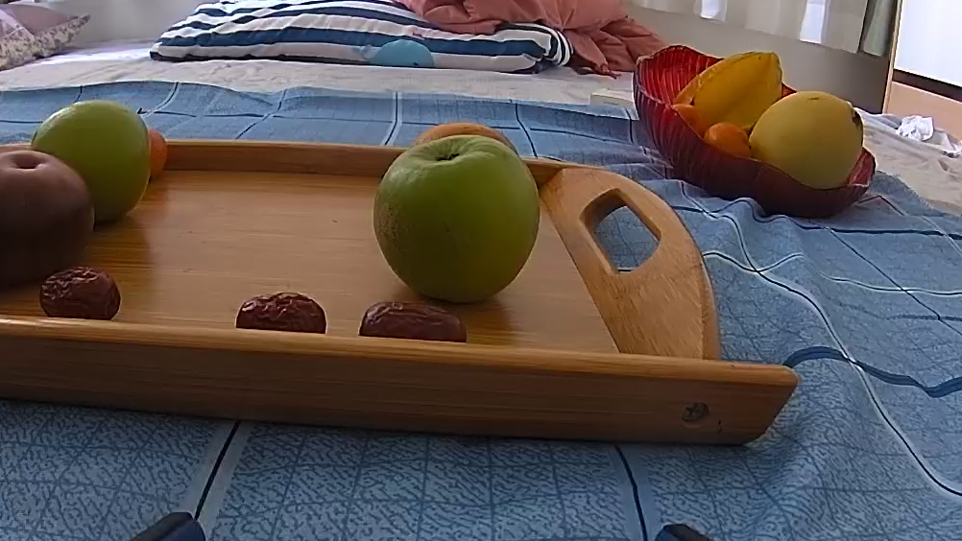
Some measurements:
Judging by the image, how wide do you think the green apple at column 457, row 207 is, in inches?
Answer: 2.2 inches.
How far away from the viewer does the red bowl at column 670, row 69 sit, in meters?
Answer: 0.580 meters.
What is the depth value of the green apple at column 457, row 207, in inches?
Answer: 9.1 inches.
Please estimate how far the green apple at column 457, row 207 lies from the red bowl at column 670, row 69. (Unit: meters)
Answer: 0.456 meters.
